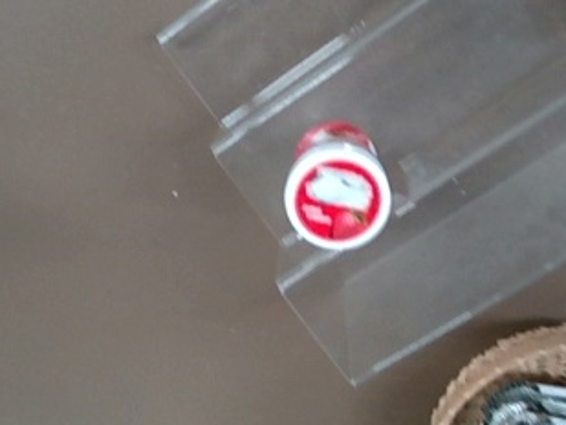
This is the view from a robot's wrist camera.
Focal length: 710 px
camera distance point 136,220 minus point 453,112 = 12.0 cm
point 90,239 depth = 57.0 cm
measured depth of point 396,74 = 43.1 cm
